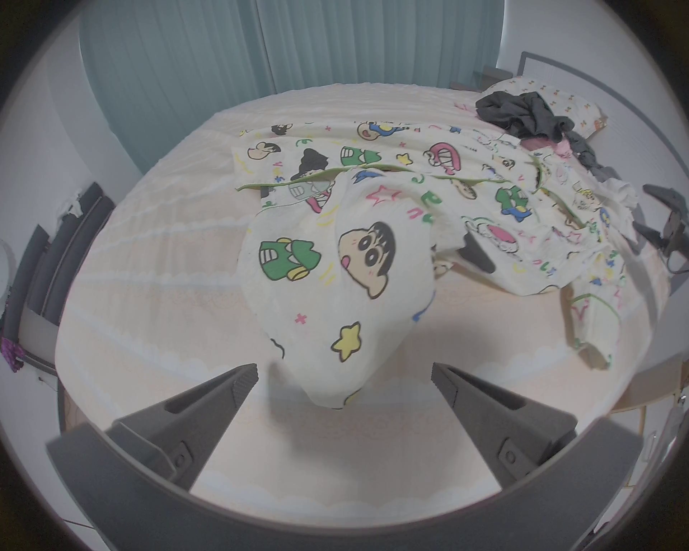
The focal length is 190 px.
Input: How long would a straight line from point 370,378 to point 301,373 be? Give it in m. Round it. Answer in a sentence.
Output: As the crow flies, point 370,378 to point 301,373 is 0.04 m.
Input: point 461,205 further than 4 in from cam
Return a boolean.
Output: True
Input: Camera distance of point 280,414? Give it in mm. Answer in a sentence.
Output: The distance between the lens and point 280,414 is 91 mm.
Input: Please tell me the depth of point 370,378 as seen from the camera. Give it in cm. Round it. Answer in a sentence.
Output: Seen from the camera, point 370,378 lies at a depth of 10 cm.
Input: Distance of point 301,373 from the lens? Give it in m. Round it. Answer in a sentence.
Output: Measured from the camera, point 301,373 is 0.10 m away.
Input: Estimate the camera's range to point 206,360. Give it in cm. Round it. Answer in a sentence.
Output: Seen from the camera, point 206,360 lies at a depth of 11 cm.
